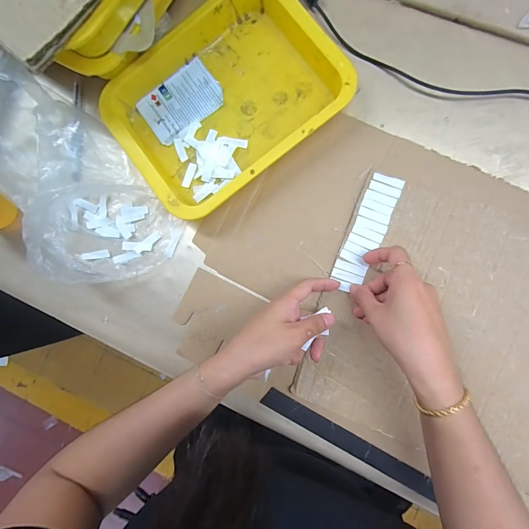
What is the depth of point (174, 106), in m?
0.403
